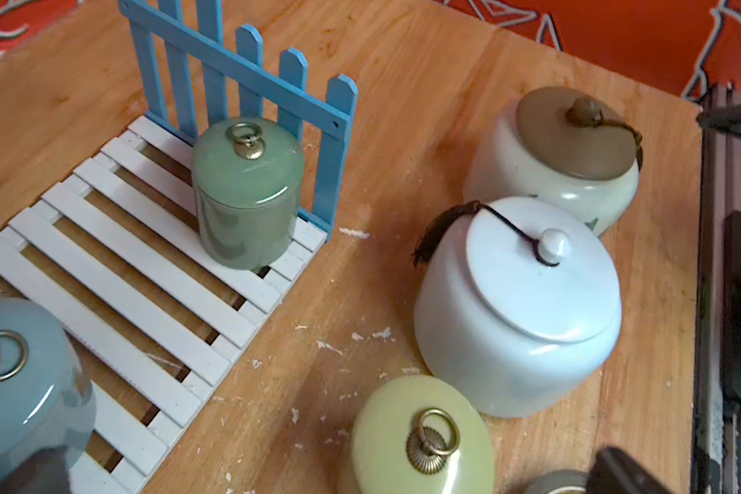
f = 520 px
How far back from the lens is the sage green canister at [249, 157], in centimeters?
36.2 centimeters
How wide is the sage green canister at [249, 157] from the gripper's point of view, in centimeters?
7.1 centimeters
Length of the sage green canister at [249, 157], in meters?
0.110 meters
